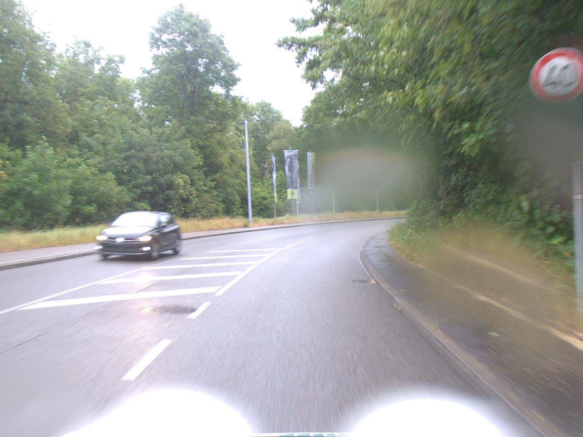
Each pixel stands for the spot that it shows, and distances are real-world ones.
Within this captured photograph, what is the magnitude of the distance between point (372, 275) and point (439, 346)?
7.99m

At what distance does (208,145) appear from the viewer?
171 feet

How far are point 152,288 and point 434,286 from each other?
5480 millimetres

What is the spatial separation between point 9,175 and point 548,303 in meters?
32.9

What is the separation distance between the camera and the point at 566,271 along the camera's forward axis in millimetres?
7933

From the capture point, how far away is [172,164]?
43254 mm

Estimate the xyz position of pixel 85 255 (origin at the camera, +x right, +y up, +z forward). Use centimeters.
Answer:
(-667, -115, 1912)

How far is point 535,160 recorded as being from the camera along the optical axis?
33.6ft

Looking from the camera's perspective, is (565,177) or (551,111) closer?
(551,111)

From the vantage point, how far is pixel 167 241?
19147 millimetres

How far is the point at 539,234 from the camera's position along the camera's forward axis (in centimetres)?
1079

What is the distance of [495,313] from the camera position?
8118 mm

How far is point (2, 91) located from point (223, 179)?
24671 mm

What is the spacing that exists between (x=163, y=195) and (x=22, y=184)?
13447 mm

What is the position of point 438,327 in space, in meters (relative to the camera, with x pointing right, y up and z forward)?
(1.89, -1.34, 7.56)

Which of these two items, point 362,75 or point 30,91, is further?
point 30,91

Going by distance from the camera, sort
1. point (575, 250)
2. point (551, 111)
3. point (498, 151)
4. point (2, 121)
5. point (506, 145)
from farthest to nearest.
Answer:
point (2, 121) > point (498, 151) > point (506, 145) > point (575, 250) > point (551, 111)

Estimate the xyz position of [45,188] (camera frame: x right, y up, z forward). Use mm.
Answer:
(-12447, 1437, 29835)

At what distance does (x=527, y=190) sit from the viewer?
441 inches

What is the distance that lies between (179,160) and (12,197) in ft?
49.7

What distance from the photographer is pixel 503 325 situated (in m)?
7.30

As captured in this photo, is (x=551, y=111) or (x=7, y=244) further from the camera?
(x=7, y=244)

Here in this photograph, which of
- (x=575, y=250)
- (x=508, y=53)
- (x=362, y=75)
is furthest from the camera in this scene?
(x=362, y=75)
